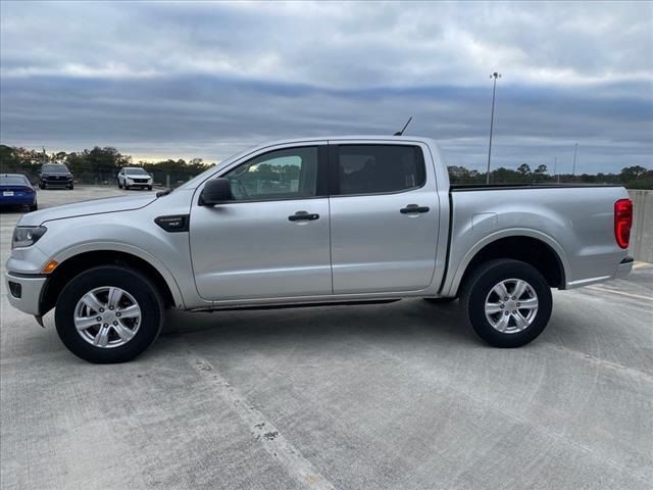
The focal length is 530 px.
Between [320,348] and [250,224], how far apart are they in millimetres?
1294

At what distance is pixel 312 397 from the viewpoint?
3764 millimetres

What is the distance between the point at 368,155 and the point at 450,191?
0.79 metres

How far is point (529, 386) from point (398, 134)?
2572 mm

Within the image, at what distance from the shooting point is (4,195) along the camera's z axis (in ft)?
56.7

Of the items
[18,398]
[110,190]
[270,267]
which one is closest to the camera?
[18,398]

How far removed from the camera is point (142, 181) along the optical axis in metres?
34.7

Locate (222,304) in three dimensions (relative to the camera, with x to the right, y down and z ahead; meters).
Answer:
(-0.89, 0.52, 4.62)

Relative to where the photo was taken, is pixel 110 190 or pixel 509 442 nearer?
pixel 509 442

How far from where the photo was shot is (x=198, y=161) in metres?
32.1

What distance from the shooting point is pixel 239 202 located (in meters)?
4.50

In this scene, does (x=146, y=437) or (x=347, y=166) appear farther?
(x=347, y=166)

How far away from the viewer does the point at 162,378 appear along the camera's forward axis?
13.7ft

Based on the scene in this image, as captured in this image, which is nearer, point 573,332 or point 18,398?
point 18,398

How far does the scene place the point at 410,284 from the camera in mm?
4746

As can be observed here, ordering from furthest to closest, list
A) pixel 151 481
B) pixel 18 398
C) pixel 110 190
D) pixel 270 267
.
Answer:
pixel 110 190
pixel 270 267
pixel 18 398
pixel 151 481

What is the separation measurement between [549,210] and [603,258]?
2.27ft

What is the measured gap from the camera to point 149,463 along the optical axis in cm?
297

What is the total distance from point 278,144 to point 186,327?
7.06 feet

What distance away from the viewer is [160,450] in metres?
3.10

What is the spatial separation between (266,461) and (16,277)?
279 cm

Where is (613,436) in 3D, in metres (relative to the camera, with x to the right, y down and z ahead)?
(1.71, 1.14, 3.19)

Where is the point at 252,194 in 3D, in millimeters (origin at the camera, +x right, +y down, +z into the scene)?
(-633, -432, 4578)
